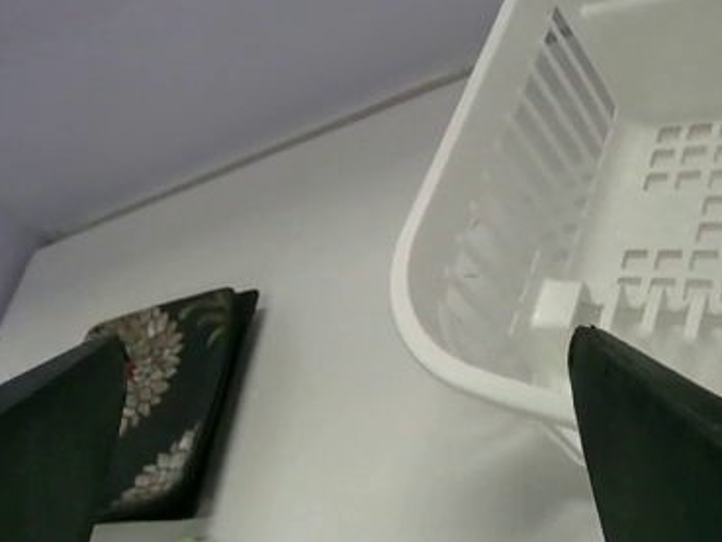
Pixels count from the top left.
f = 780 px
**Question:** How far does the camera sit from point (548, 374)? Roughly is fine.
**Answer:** That's 45 cm.

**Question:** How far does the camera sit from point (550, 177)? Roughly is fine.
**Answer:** That's 52 cm.

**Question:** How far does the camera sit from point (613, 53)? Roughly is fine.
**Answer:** That's 52 cm.

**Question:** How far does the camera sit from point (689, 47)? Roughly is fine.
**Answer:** That's 50 cm.

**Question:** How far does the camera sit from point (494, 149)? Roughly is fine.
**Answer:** That's 45 cm.

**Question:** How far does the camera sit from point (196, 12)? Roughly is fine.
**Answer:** That's 76 cm.

